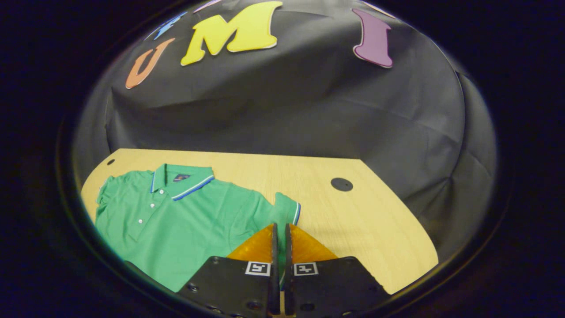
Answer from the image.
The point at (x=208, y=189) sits 25 cm from the camera.
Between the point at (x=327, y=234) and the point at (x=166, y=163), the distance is 46 cm.
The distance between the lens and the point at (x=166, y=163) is 32 cm.
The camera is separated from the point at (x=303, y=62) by 27 cm.
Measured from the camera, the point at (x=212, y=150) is 45 cm away.
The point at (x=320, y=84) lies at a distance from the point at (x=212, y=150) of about 42 cm.
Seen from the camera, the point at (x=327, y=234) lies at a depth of 18 cm.
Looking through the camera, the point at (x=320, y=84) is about 31 cm away.
